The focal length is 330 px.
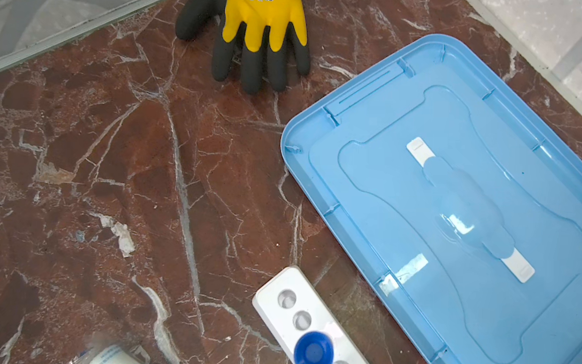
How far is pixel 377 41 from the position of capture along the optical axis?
1.315 feet

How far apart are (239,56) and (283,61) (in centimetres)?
4.4

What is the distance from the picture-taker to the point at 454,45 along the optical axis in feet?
1.24

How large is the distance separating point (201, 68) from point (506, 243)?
358mm

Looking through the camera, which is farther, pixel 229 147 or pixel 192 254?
pixel 229 147

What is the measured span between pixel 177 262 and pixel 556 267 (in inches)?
13.74

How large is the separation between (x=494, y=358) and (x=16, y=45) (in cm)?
62.2

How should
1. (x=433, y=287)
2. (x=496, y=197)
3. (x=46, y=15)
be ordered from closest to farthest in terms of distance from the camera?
(x=433, y=287) < (x=496, y=197) < (x=46, y=15)

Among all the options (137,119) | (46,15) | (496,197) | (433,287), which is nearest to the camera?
(433,287)

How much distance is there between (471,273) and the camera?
11.13 inches

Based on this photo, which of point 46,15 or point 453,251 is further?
point 46,15

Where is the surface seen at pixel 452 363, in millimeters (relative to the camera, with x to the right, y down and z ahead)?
(135, 143, 255)

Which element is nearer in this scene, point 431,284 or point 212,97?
point 431,284

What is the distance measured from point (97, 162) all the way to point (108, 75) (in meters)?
0.10

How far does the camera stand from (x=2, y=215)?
1.115ft

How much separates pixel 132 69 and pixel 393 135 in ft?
0.93

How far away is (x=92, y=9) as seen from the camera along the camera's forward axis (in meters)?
0.49

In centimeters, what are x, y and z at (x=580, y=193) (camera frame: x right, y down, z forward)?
(29.7, 1.0, 30.4)

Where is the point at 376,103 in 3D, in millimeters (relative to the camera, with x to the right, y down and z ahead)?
(94, -78, 359)

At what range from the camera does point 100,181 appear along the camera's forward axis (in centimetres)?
34.7

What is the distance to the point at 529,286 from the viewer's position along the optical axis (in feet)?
0.90

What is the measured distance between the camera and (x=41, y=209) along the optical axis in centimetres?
33.9

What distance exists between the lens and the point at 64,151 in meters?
0.36
